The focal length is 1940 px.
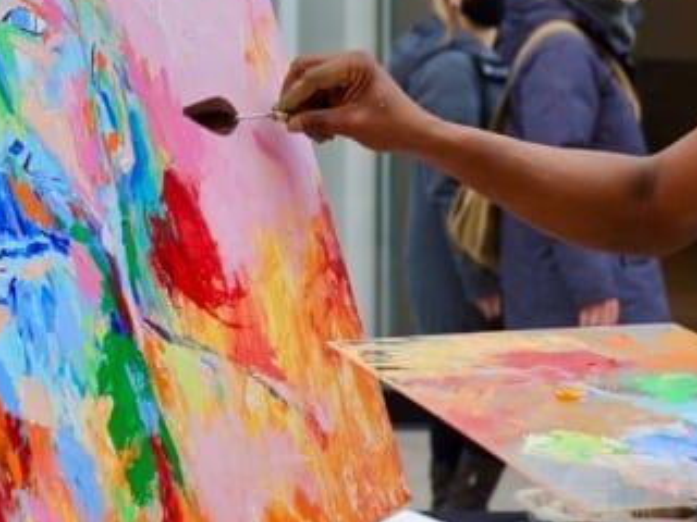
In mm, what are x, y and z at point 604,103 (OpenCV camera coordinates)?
(536, -331, 4059)

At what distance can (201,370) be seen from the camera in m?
1.62

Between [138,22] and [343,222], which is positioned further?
[343,222]

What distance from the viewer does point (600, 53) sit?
414cm

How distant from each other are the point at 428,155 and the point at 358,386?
0.89 ft

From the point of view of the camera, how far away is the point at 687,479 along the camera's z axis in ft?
4.39

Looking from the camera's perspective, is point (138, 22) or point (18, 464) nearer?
point (18, 464)

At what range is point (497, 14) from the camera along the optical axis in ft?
15.3

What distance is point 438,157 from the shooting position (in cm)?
198

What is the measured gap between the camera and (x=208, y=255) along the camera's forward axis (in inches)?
66.0

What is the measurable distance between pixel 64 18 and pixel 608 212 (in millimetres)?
670

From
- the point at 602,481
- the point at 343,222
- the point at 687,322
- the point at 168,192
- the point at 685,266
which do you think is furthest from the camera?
the point at 685,266

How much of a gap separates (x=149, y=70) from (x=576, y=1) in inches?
102

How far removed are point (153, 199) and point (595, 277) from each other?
7.97 ft

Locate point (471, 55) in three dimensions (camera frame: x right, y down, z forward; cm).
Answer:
(29, -48, 452)

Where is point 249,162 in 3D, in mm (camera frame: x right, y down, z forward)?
(-91, -91, 1782)

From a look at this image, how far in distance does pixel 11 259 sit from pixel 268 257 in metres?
0.38

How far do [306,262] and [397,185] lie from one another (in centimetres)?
448

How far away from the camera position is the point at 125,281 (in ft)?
5.10

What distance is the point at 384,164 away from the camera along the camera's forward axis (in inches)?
248

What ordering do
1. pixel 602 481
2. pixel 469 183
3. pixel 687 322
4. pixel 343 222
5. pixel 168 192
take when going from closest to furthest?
pixel 602 481 < pixel 168 192 < pixel 469 183 < pixel 343 222 < pixel 687 322

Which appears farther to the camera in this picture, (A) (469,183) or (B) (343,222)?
(B) (343,222)

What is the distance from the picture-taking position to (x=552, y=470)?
1.35 metres
